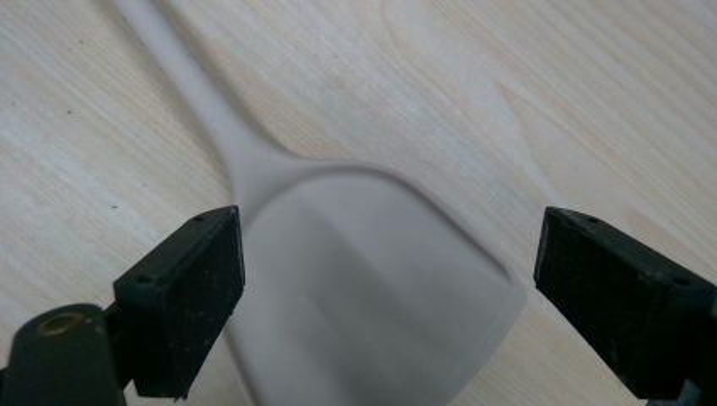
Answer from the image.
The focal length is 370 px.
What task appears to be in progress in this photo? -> The gripper appears to be positioned to pick up the utensil on the wooden surface.
Any idea how far the surface at (185, 117) is from the surface at (678, 274)? -> Between the surface at (185, 117) and the surface at (678, 274), the distance is 15.6 cm.
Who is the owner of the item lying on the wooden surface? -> The photo cannot show that.
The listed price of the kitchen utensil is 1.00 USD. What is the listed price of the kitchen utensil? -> 1.00 USD.
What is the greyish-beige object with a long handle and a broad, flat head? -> It is a spatula.
